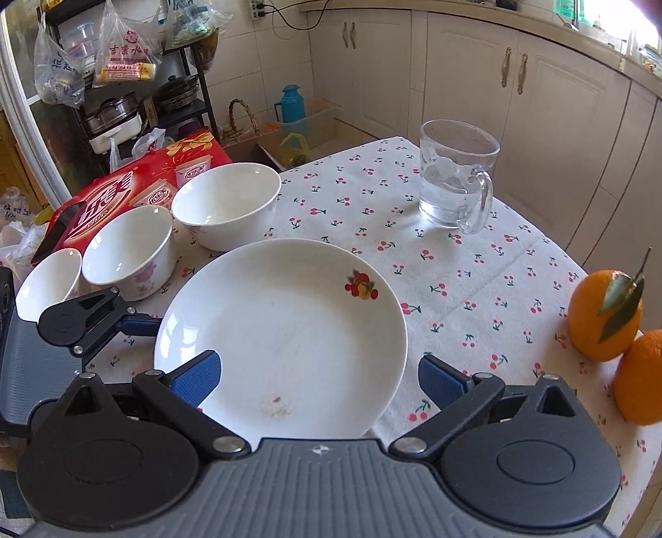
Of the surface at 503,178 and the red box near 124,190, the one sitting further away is the surface at 503,178.
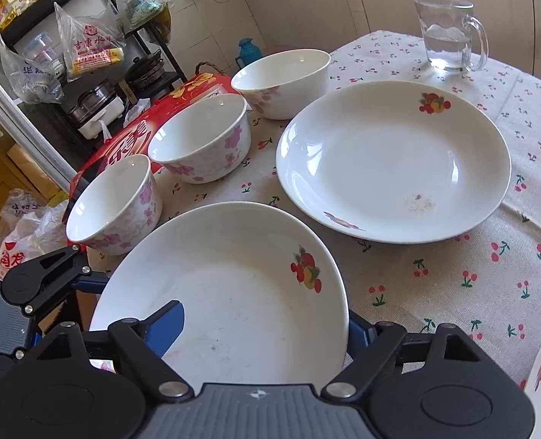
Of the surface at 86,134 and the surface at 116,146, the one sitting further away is the surface at 86,134.
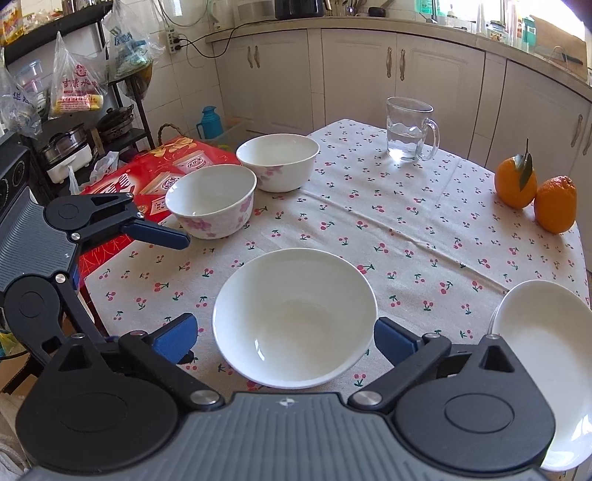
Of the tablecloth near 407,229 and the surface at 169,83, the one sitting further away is the surface at 169,83.
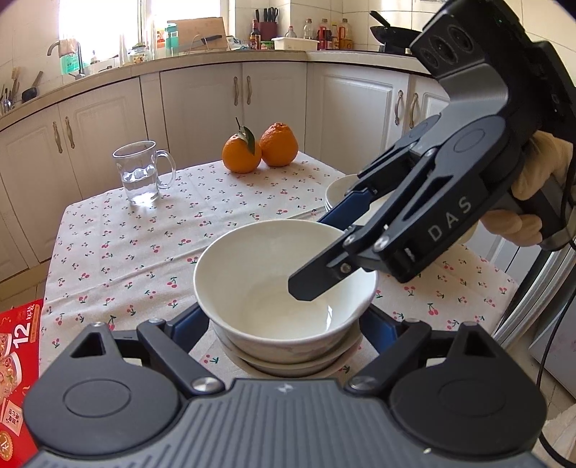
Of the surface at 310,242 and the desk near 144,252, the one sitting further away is the desk near 144,252.
